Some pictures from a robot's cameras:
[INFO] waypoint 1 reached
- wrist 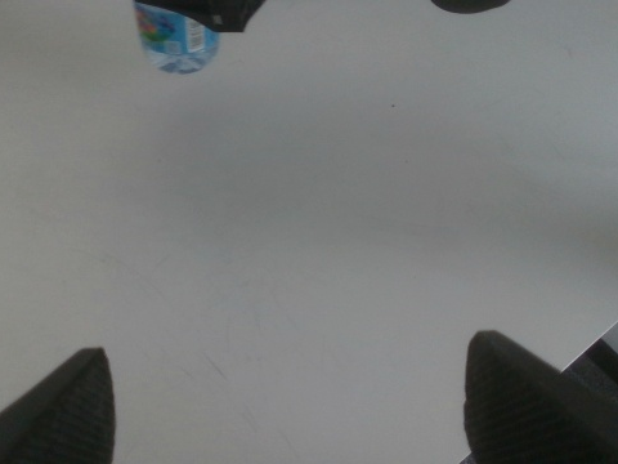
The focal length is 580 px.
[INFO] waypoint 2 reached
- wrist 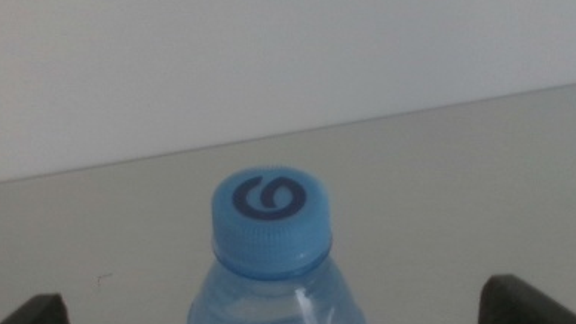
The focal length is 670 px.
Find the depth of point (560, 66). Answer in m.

0.55 meters.

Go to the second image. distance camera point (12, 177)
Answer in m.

0.47 meters.

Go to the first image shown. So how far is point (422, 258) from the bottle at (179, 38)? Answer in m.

0.24 meters.

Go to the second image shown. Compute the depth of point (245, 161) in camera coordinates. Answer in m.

0.49 meters.

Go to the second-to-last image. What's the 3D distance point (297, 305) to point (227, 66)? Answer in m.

0.26 meters.

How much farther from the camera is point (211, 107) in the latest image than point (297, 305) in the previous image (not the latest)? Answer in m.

0.06 meters.

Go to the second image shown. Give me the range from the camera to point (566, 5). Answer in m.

0.52 meters.

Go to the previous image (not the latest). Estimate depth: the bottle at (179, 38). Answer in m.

0.41 meters.

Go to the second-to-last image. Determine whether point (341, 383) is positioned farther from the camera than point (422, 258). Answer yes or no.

No.

